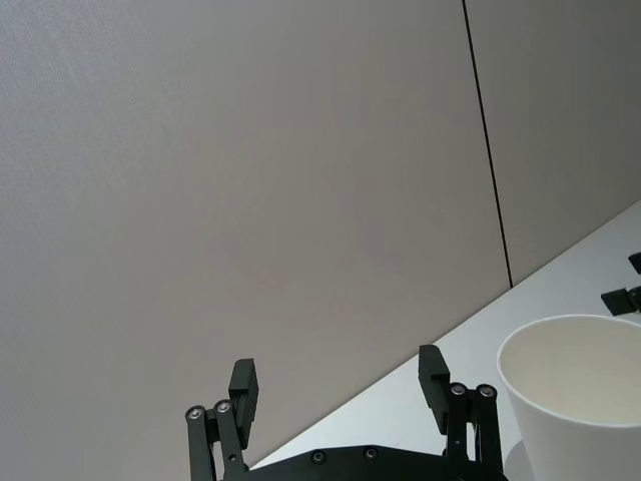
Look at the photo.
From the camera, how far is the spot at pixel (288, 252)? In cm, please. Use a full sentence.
Looking through the camera, the spot at pixel (288, 252) is about 34.6 cm away.
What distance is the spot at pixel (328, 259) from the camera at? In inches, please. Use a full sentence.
The spot at pixel (328, 259) has a depth from the camera of 14.4 in.
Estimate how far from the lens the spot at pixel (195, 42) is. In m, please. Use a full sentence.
The spot at pixel (195, 42) lies at roughly 0.289 m from the camera.
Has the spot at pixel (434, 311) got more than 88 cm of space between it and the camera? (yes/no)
No.
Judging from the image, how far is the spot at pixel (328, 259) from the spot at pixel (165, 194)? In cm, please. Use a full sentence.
Measured point to point, the spot at pixel (328, 259) and the spot at pixel (165, 194) are 15.1 cm apart.
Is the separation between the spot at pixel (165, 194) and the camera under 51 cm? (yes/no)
Yes.
